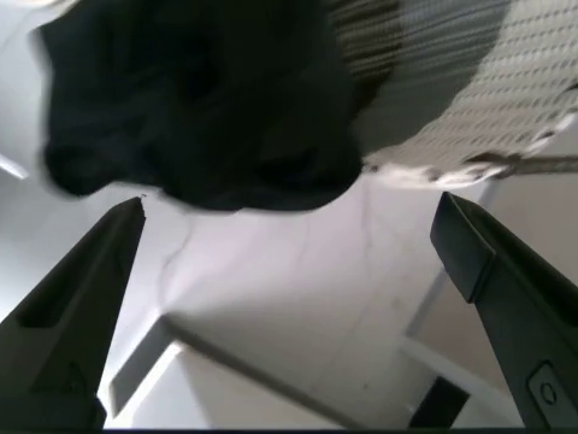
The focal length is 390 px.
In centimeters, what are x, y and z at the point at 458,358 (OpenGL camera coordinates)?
(36.3, -30.6, -86.7)

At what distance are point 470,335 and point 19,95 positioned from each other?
3.105 feet

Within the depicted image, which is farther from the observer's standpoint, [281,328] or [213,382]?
[281,328]

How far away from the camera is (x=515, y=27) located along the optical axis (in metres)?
0.470

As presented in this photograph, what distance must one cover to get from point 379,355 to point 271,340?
31.6cm

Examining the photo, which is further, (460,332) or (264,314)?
(460,332)

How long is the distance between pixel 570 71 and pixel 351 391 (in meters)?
0.805

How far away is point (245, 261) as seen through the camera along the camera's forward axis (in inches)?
28.67

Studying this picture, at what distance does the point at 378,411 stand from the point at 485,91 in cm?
86.3

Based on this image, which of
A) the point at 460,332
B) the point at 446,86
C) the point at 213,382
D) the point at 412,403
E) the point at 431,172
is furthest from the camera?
the point at 412,403

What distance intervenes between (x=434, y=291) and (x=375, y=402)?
316mm

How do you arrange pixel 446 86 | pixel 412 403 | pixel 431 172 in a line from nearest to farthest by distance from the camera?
pixel 431 172 < pixel 446 86 < pixel 412 403

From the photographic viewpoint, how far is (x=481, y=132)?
34.7 centimetres

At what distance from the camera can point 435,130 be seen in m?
0.393

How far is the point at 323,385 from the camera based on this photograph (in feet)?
2.945

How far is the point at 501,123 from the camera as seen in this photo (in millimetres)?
345

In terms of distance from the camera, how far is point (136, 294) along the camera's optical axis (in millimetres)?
642

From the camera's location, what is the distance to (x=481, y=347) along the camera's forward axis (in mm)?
844

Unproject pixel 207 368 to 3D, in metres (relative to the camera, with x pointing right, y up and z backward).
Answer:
(-0.130, -0.239, -0.606)

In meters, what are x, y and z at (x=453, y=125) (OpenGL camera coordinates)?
(0.156, 0.087, -0.384)

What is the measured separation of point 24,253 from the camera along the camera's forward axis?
0.541m

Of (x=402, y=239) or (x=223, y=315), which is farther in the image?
(x=402, y=239)

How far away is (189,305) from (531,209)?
0.793m
